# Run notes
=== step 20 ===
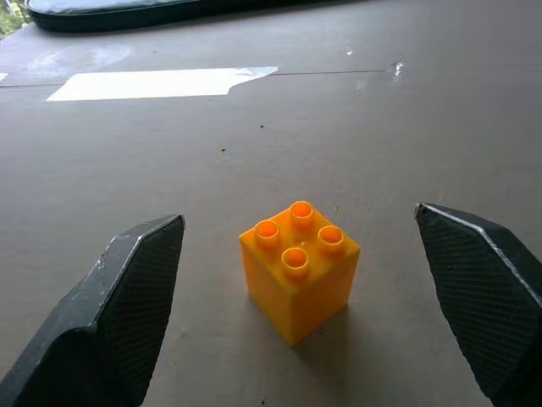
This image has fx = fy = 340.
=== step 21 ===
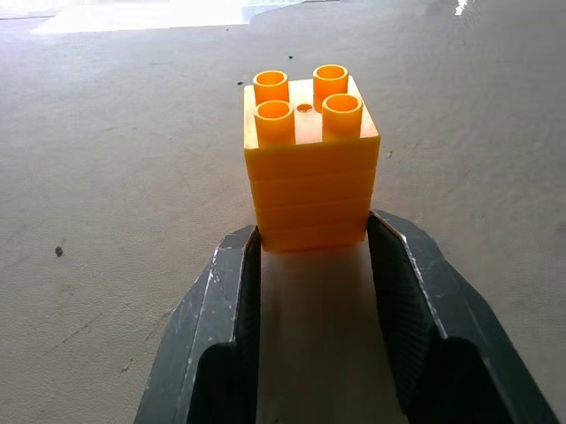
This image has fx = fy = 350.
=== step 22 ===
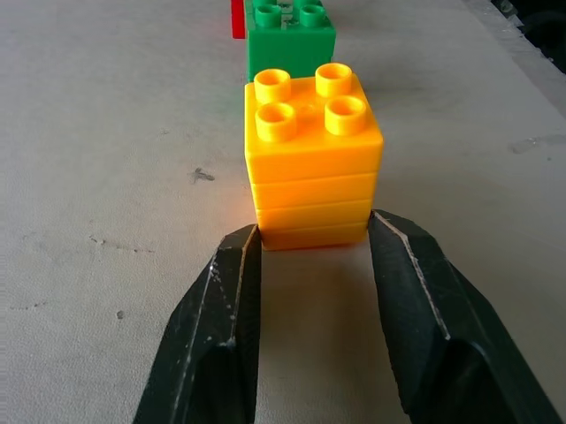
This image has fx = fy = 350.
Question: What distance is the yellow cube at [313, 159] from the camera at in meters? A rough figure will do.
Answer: approximately 0.08 metres

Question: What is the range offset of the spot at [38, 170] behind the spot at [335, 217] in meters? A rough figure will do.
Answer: approximately 0.02 metres

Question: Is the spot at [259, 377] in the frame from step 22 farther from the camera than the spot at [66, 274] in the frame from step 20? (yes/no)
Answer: no

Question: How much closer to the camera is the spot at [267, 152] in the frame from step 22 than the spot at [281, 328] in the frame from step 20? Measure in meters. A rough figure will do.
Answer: 0.04 metres

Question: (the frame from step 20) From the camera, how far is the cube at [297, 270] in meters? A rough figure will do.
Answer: approximately 0.11 metres

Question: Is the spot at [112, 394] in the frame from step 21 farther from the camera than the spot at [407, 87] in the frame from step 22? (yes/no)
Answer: no

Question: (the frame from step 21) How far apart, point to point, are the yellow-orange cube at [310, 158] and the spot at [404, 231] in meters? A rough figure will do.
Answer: approximately 0.03 metres

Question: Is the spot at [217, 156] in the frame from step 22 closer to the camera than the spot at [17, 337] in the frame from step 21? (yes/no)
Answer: no

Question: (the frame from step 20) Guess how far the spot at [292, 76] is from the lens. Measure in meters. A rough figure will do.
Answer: approximately 0.33 metres

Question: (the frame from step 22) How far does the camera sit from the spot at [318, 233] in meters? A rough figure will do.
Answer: approximately 0.10 metres

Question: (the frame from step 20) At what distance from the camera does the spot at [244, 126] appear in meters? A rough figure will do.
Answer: approximately 0.26 metres

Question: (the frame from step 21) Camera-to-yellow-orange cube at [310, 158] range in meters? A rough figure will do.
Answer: approximately 0.09 metres

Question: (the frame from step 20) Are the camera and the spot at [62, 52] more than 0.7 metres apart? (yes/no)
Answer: no

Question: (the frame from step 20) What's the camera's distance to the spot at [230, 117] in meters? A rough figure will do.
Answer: approximately 0.28 metres

